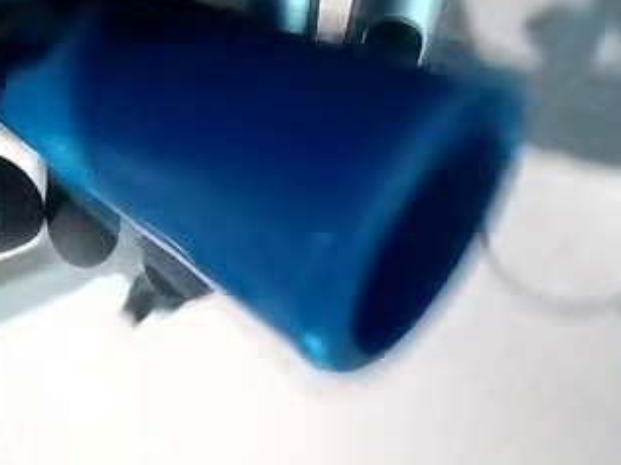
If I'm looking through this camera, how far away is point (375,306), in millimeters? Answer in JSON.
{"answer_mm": 82}
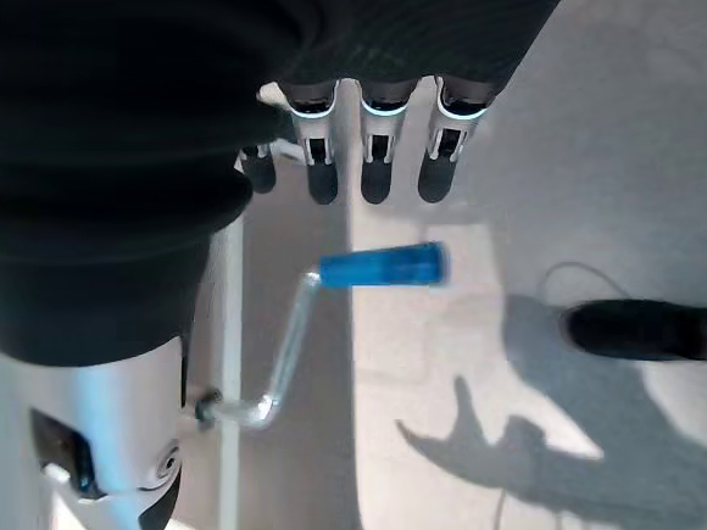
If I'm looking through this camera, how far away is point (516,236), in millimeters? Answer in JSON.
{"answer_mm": 574}
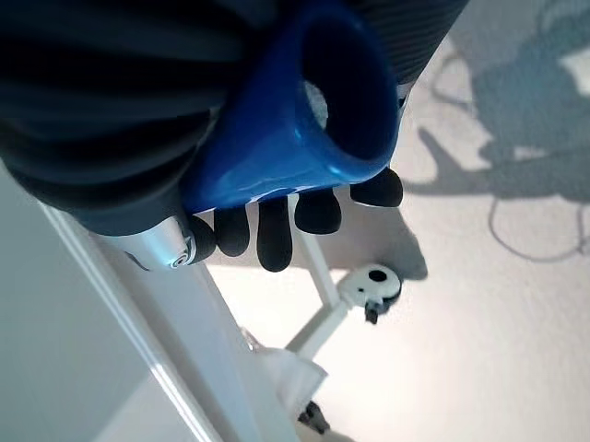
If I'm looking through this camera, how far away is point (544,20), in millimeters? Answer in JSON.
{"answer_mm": 370}
